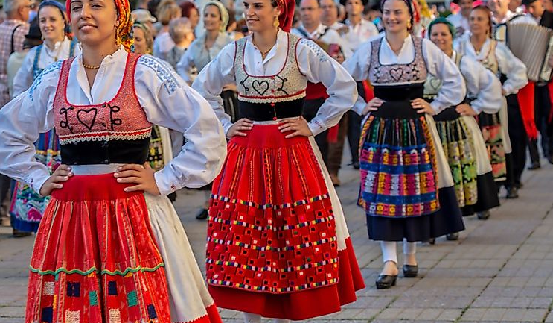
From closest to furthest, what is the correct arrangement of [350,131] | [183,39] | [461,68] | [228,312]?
1. [228,312]
2. [461,68]
3. [183,39]
4. [350,131]

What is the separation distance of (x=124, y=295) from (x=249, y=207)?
5.93 feet

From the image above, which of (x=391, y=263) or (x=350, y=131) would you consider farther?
(x=350, y=131)

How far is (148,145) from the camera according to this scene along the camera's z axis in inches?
174

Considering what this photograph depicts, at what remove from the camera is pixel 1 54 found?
10.6 meters

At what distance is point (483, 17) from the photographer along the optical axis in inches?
396

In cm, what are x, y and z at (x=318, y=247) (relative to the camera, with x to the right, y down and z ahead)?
(20, 42, 592)

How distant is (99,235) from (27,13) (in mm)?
7097

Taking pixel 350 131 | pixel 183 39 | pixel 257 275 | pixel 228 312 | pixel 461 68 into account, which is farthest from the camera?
pixel 350 131

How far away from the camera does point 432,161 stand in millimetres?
7816

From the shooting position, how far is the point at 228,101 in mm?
10672

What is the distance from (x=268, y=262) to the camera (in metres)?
5.93

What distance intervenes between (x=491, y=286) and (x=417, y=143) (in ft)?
3.30

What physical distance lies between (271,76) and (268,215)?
0.69 metres

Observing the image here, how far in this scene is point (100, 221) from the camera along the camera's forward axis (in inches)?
167

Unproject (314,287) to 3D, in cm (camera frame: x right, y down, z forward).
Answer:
(19, 61, 590)

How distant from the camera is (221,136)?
437 centimetres

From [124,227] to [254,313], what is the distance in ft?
5.97

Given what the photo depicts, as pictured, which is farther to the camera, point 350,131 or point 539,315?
point 350,131

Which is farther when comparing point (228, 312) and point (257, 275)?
point (228, 312)

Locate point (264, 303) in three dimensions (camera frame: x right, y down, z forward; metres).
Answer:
(-0.06, 0.69, 5.94)

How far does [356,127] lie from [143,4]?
4245 millimetres

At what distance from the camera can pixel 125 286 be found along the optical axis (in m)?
4.20
